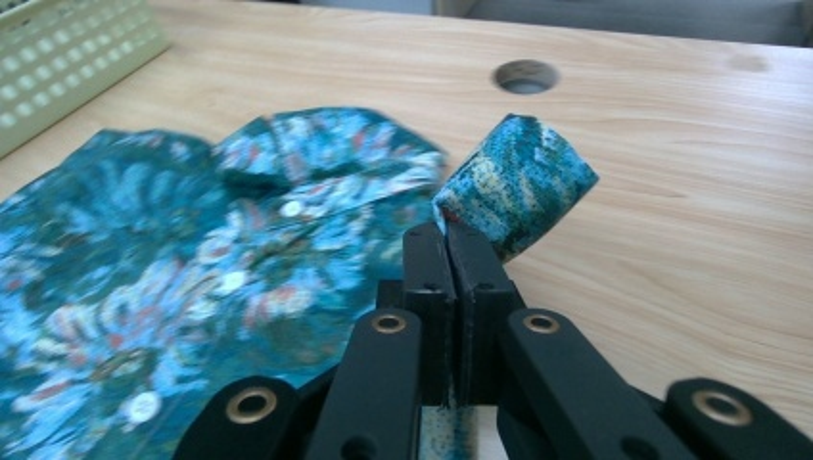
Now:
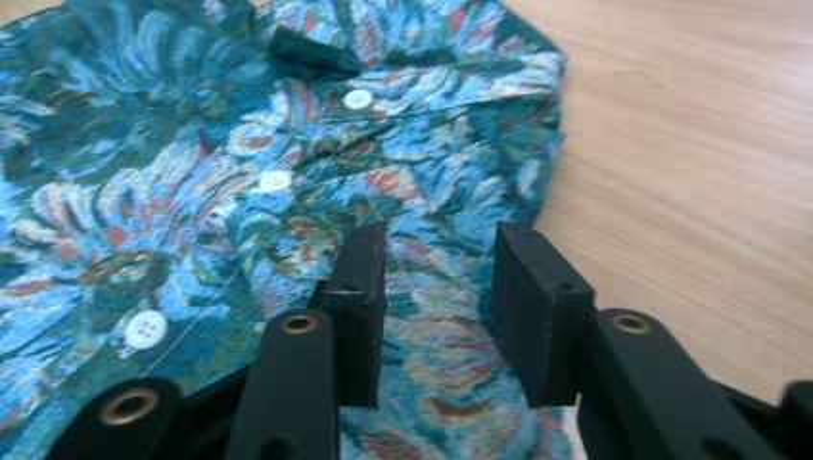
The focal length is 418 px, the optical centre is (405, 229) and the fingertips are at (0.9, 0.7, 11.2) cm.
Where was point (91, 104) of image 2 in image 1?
[89, 241]
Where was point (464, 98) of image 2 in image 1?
[370, 197]
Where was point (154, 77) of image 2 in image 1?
[137, 213]
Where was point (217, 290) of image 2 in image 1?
[196, 368]
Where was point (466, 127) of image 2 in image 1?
[372, 219]
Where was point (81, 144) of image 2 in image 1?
[83, 273]
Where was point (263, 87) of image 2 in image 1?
[221, 209]
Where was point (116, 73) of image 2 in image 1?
[108, 214]
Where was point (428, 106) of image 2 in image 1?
[344, 206]
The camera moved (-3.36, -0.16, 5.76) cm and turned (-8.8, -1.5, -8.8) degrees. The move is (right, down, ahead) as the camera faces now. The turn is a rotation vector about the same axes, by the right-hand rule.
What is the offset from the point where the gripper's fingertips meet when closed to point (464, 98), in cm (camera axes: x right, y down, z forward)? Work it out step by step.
In image 1: (370, 197)
Lens distortion: small
Without the rotation = (370, 197) rotated by (8.8, 1.5, 8.8) degrees = (391, 127)
Shift in x = 391 − 464 = -73 px
Pixels from centre = 391 − 405 = -14 px
Depth = (focal length × move right − pixels from centre × move ahead) ÷ shift = (418 × (-3.36) − (-14) × 5.76) ÷ (-73) = (-1404.48 − (-80.64)) ÷ (-73) = -1323.84 ÷ (-73) = 18.1 cm
Right of the camera = (x − centre x) × depth ÷ focal length = (464 − 405) × 18.1 ÷ 418 = 2.6 cm
Down from the camera = (y − centre y) × depth ÷ focal length = (98 − 229) × 18.1 ÷ 418 = -5.7 cm
From the fingertips = (right, down, depth) − fingertips = (2.6, -5.7, 18.1) − (0.9, 0.7, 11.2) = (1.7, -6.4, 6.9) cm
Would the fingertips close on that exact spot? no
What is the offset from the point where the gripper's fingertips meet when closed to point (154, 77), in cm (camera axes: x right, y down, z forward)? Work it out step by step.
In image 1: (137, 213)
Lens distortion: small
Without the rotation = (137, 213) rotated by (8.8, 1.5, 8.8) degrees = (156, 108)
Shift in y = 108 − 77 = 31 px
Pixels from centre = 108 − 229 = -121 px
Depth = (focal length × move down − pixels from centre × move ahead) ÷ shift = (418 × (-0.16) − (-121) × 5.76) ÷ 31 = (-66.88 − (-696.96)) ÷ 31 = 630.08 ÷ 31 = 20.3 cm
Right of the camera ≈ -12.3 cm
Down from the camera ≈ -7.5 cm
From the fingertips = (right, down, depth) − fingertips = (-12.3, -7.5, 20.3) − (0.9, 0.7, 11.2) = (-13.2, -8.2, 9.1) cm
Would the fingertips close on that exact spot? no
